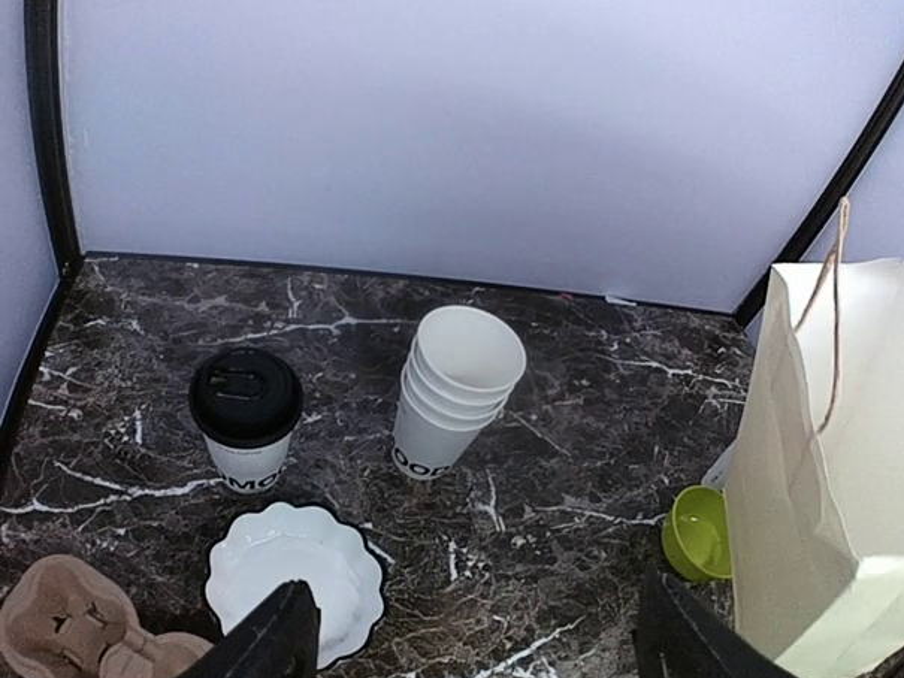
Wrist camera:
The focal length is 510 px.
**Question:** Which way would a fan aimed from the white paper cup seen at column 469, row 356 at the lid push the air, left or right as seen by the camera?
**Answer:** left

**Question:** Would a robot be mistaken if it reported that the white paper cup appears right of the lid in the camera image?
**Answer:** no

